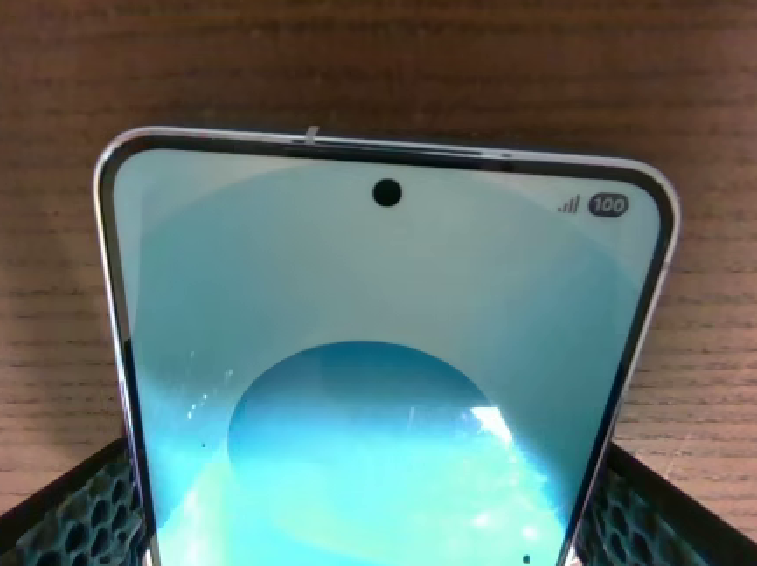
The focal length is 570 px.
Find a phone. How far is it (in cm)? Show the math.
Pixel: (383, 294)
Edge pixels: (118, 358), (633, 358)
Size in the image = 633 − 118 = 515 px
Actual size ≈ 6.8 cm
Distance = focal length × actual size / size in the image = 570 × 6.8 / 515 = 7.5 cm
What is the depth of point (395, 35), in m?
0.064
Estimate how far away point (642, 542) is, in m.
0.073
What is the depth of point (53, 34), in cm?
6.5
